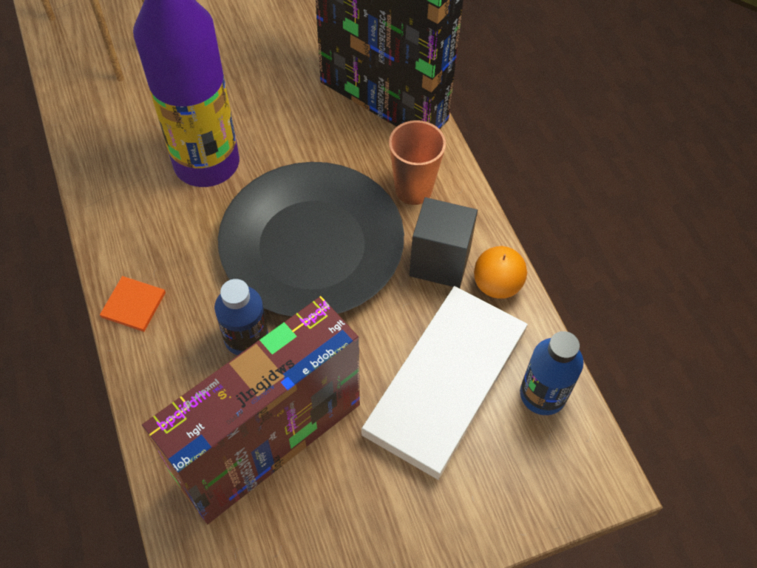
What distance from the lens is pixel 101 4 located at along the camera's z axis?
1.323 metres

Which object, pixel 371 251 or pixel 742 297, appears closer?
pixel 371 251

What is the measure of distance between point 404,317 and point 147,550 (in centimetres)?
38.6

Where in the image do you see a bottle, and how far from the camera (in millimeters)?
[240, 316], 966 millimeters

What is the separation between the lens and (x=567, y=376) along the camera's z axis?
3.035ft

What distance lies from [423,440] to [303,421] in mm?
137

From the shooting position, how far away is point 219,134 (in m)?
1.088

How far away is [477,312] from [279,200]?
11.67 inches

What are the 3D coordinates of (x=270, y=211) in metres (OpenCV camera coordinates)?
(-0.138, -0.092, 1.131)

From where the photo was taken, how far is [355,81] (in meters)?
1.196

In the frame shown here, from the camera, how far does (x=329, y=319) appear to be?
867mm

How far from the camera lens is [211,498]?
89.1 cm

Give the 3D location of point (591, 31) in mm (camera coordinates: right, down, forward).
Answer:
(578, -684, 2414)

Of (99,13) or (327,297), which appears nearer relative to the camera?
(327,297)

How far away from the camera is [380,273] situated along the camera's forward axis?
3.526ft

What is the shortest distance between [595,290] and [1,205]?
4.575 feet

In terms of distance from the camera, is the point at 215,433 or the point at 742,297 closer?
the point at 215,433

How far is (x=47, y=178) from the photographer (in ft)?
7.028

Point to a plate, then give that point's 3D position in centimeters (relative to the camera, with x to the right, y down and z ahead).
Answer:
[311, 237], at (-8.4, -5.9, 111.5)
